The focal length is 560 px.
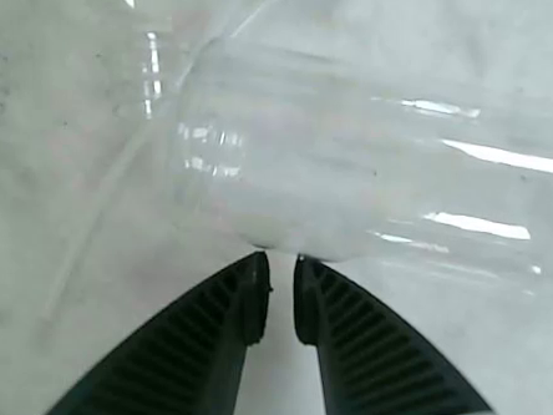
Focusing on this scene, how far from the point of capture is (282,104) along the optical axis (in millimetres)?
140

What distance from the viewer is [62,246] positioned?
0.466ft

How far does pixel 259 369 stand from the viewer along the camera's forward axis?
0.138m

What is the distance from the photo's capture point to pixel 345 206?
0.135 metres

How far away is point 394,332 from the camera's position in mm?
105

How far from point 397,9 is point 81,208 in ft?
0.309

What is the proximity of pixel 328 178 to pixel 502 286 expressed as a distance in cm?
5.0

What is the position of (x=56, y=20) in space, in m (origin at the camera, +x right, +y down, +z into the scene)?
(-0.056, -0.048, 0.146)

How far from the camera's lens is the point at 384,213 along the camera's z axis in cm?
13.6

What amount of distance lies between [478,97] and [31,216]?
0.115 meters

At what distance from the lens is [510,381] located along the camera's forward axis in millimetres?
134

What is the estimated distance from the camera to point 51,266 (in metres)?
0.142

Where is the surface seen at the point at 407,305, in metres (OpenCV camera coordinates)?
(0.032, 0.024, 0.137)

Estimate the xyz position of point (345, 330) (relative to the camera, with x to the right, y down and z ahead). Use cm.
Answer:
(1.3, 2.3, 10.6)

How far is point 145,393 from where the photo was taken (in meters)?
0.093

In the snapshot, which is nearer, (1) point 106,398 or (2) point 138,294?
(1) point 106,398

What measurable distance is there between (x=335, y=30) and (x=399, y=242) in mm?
56

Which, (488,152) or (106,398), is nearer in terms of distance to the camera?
(106,398)

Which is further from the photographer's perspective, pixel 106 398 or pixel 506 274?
pixel 506 274

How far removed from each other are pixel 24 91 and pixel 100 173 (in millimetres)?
29

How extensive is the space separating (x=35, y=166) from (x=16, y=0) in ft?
0.143
